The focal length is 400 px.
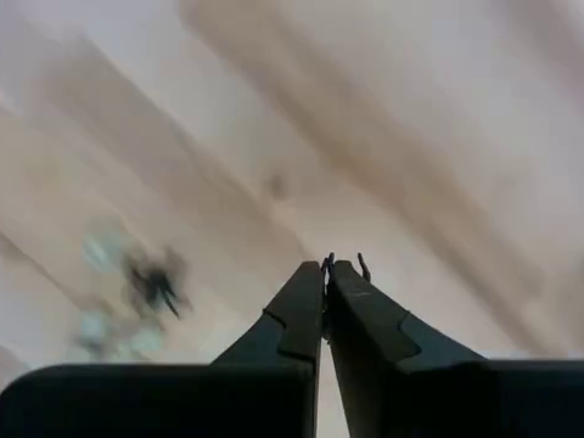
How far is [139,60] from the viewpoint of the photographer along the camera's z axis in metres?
0.15

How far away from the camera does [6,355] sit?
18.2 centimetres

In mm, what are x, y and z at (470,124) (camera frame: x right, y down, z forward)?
(66, -35, 146)

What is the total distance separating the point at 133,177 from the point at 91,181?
0.02 metres

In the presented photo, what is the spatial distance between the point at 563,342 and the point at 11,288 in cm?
24.0

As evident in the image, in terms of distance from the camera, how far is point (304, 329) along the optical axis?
0.07 m

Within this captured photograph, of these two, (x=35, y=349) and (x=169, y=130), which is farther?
(x=35, y=349)

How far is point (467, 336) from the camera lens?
16.9cm

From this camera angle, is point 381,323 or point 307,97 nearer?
point 381,323

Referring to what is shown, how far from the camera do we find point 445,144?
0.487 ft

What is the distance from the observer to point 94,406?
3.6 centimetres

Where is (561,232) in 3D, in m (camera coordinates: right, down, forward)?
(0.107, 0.006, 0.155)

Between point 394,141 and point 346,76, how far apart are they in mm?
30

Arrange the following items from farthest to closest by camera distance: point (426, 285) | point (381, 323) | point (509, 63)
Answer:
point (426, 285)
point (509, 63)
point (381, 323)

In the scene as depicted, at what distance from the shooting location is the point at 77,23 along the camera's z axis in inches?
5.65

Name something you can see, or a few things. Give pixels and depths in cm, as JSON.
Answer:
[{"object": "small trinket", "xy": [156, 285], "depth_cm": 16.8}]

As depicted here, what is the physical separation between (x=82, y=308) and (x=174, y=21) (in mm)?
126

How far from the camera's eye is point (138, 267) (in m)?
0.17
